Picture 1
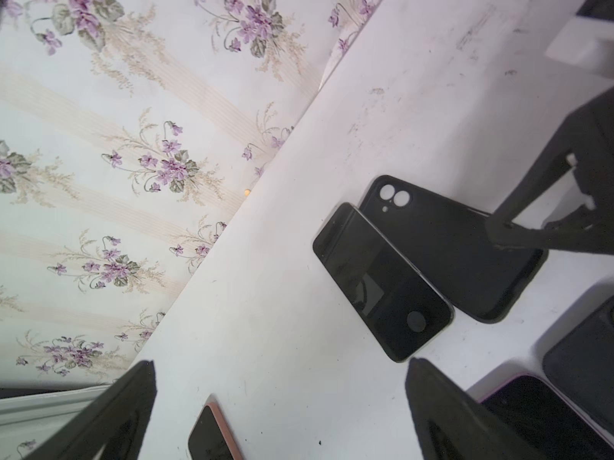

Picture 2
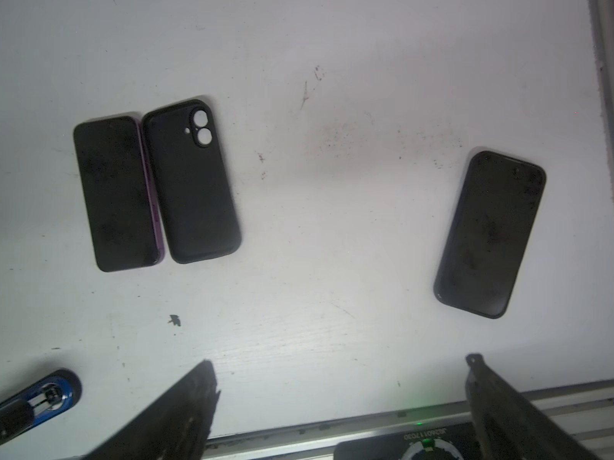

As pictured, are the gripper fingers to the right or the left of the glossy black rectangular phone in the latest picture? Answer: right
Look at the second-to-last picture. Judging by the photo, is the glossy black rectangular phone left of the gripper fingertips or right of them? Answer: right
